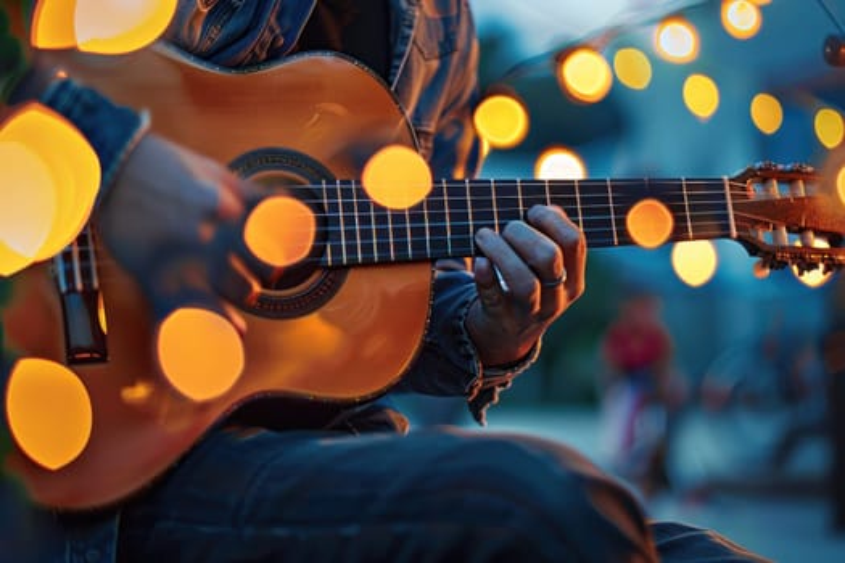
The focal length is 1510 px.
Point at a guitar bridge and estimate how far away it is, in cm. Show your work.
Pixel: (81, 301)
Edge pixels: (81, 232), (86, 362)
Apparent size = √((86 − 81)² + (362 − 232)²) = 130 px
Real size ≈ 11.7 cm
Distance = focal length × real size / apparent size = 1510 × 11.7 / 130 = 135.9 cm
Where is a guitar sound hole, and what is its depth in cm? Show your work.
Pixel: (301, 274)
Edge pixels: (284, 148), (298, 316)
Apparent size = √((298 − 284)² + (316 − 148)²) = 169 px
Real size ≈ 16.6 cm
Distance = focal length × real size / apparent size = 1510 × 16.6 / 169 = 148.3 cm
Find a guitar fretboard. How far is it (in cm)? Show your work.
Pixel: (507, 205)
Edge pixels: (324, 227), (729, 201)
Apparent size = √((729 − 324)² + (227 − 201)²) = 406 px
Real size ≈ 43.3 cm
Distance = focal length × real size / apparent size = 1510 × 43.3 / 406 = 161.0 cm
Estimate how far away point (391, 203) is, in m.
1.571
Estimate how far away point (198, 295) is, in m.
1.299
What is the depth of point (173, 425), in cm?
134.5
